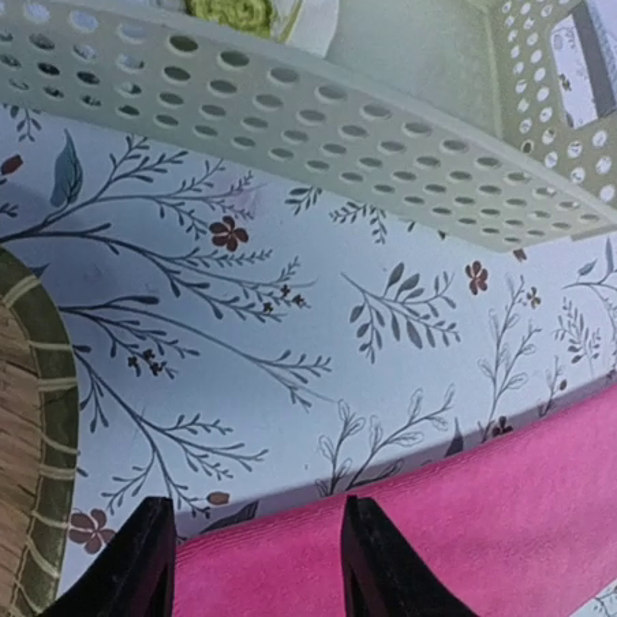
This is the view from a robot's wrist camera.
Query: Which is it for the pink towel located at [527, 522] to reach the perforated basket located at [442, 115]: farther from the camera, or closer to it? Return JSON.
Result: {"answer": "closer"}
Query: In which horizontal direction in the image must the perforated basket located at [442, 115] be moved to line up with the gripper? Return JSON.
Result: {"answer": "left"}
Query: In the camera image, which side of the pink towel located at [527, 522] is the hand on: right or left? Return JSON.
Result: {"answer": "left"}
